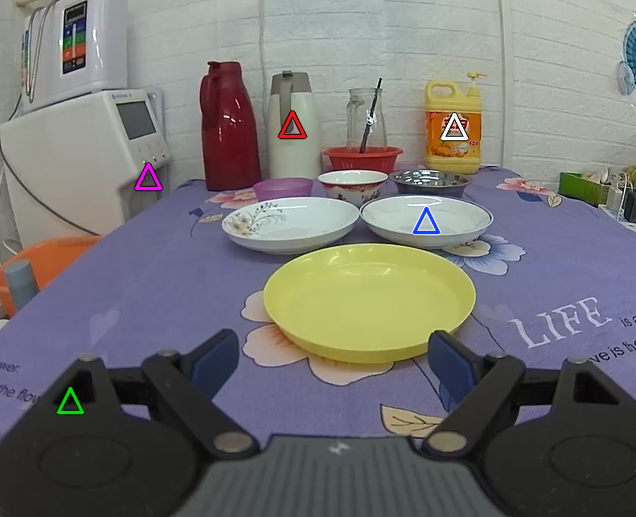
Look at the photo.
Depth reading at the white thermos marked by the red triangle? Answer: 0.742 meters
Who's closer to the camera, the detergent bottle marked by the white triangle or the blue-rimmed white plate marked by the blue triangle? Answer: the blue-rimmed white plate
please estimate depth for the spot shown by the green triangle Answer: 0.069 meters
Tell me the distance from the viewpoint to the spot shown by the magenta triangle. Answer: 0.828 meters
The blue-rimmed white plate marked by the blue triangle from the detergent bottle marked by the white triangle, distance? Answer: 0.442 meters
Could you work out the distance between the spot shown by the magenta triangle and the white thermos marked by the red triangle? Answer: 0.387 meters
